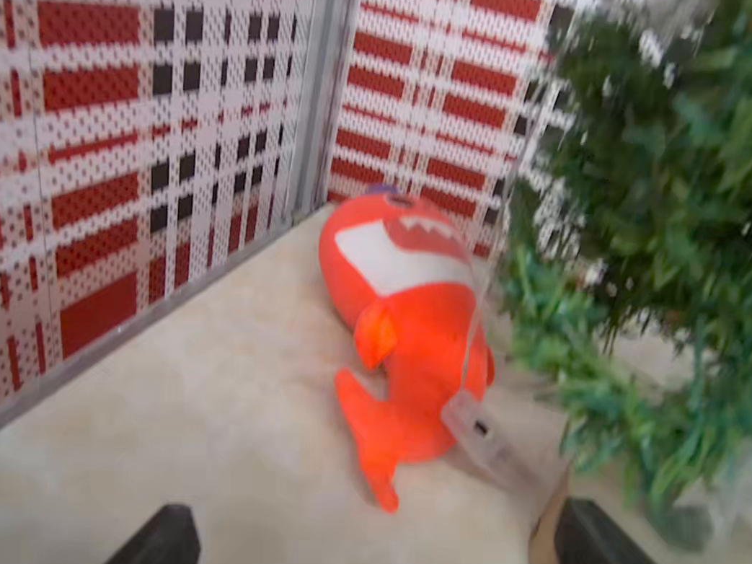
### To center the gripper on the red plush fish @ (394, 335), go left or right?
right

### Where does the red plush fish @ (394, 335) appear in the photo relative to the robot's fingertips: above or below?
above

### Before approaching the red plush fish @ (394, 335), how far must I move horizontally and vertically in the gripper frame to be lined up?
right 1.2cm, down 8.8cm

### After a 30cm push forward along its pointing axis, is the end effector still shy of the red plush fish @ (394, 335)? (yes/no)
no

